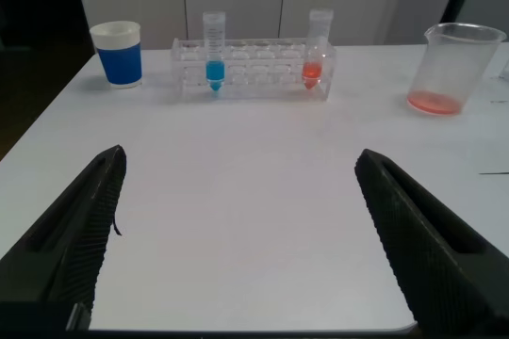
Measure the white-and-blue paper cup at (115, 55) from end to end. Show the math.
Physical span ≈ 10.6 cm
Edges: (114, 22), (116, 87)
Span in pixels = √((116 − 114)² + (87 − 22)²) = 65 px
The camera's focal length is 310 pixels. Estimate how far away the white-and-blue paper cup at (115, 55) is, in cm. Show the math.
Distance from the camera = focal length × physical span ÷ span in pixels = 310 × 10.6 ÷ 65 = 50.6 cm
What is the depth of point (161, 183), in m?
0.33
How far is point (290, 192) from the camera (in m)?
0.32
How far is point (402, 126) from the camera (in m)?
0.41
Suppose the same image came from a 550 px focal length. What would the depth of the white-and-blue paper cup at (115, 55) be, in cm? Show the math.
Distance from the camera = focal length × physical span ÷ span in pixels = 550 × 10.6 ÷ 65 = 89.7 cm
